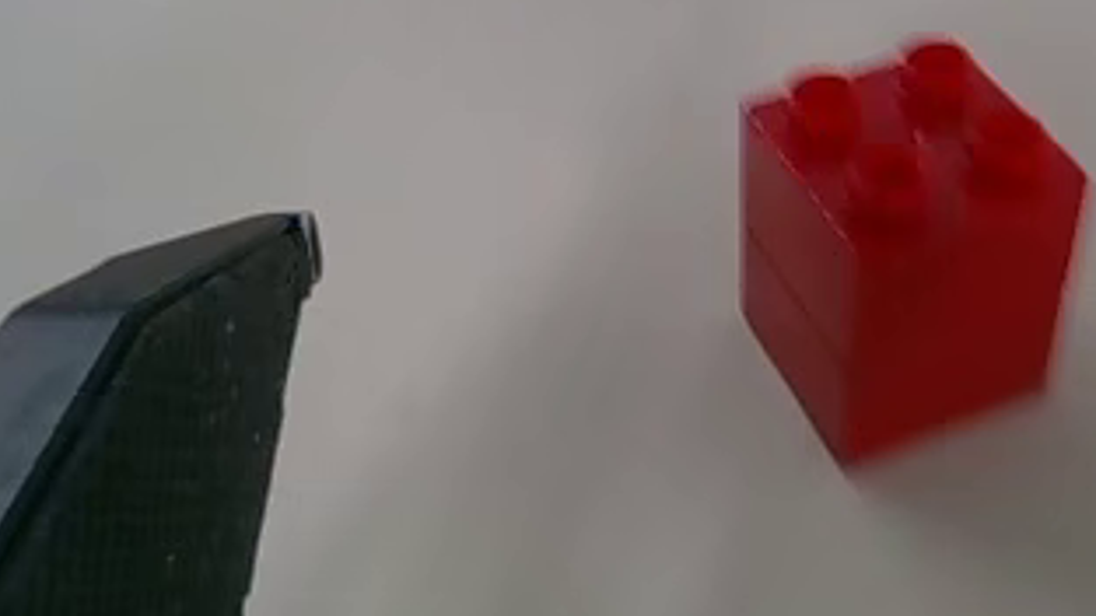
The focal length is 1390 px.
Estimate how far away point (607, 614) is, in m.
0.158
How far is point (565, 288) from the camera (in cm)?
19.8
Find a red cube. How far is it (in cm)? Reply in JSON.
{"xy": [908, 204], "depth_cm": 15.3}
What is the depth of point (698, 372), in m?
0.187
